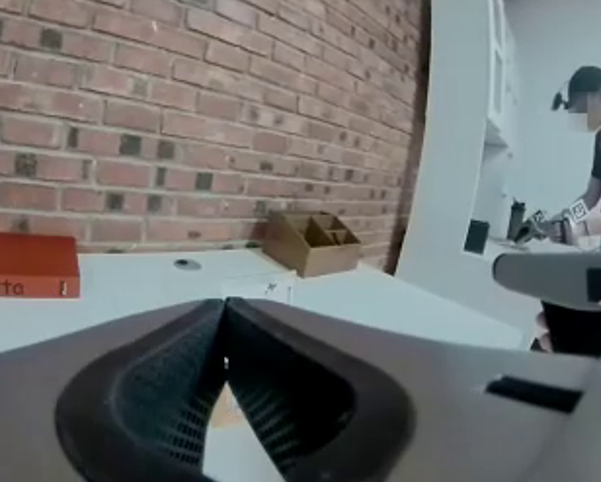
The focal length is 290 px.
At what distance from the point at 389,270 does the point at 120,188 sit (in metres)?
1.226

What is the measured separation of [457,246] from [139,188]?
3.685 ft

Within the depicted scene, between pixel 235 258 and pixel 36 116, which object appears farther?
pixel 235 258

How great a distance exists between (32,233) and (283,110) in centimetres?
63.9

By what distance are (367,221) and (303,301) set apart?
66.5cm

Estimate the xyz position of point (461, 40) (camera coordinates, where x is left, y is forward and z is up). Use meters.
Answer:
(-0.694, 0.982, 0.744)

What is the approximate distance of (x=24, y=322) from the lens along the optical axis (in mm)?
268

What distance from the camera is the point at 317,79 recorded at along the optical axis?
2.472ft

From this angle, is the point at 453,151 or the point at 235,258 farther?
the point at 453,151

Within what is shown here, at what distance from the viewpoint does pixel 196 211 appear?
62.9 cm

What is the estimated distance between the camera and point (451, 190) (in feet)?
3.710

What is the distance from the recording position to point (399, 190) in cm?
127.0

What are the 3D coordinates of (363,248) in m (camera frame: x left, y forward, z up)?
(-0.247, 1.196, -0.033)

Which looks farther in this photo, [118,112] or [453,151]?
[453,151]

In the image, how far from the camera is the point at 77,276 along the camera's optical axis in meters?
0.350

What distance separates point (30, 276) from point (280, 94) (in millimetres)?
658

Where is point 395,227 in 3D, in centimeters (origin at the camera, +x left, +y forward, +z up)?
(-41.8, 133.6, 5.1)

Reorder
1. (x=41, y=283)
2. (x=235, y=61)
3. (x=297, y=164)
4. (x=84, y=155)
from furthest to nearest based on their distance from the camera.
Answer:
(x=297, y=164)
(x=235, y=61)
(x=84, y=155)
(x=41, y=283)

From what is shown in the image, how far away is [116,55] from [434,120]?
1.162 meters

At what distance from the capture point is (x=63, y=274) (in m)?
0.337

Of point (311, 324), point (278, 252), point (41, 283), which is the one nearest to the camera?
point (311, 324)

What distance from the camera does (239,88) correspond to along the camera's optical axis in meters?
0.595

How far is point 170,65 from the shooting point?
46.8cm
